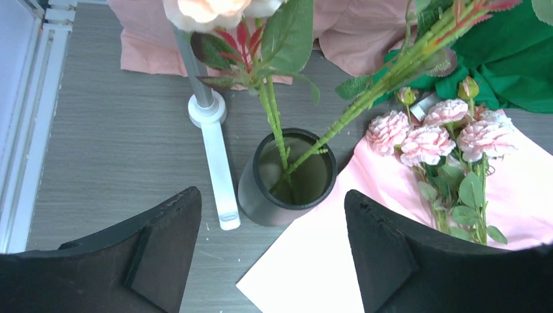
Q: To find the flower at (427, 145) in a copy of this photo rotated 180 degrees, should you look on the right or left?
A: left
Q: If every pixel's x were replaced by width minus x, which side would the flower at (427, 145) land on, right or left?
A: left
